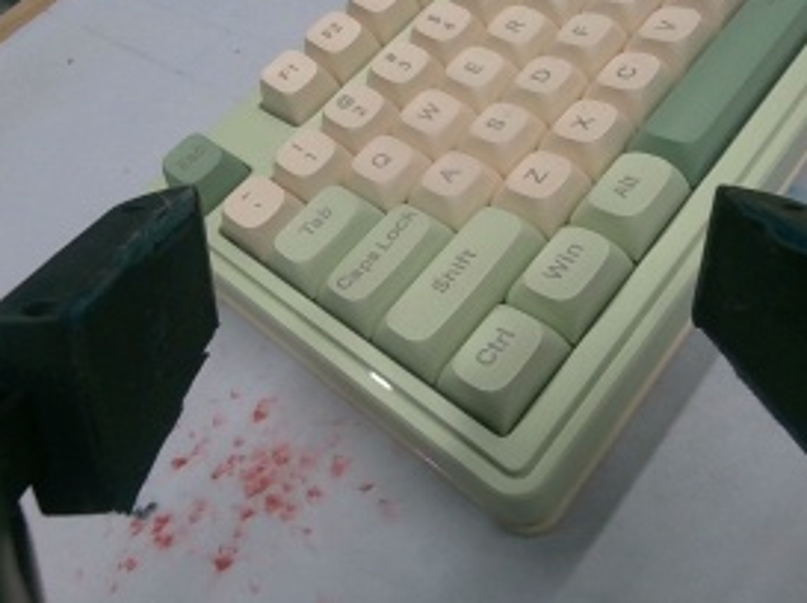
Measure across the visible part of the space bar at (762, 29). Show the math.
Actual size ≈ 1.7 cm
Edges: (740, 12), (794, 54)
Size in pixels = √((794 - 740)² + (54 - 12)²) = 68 px
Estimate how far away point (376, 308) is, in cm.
14.1
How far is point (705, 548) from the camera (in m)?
0.12
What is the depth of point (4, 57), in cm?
34.2
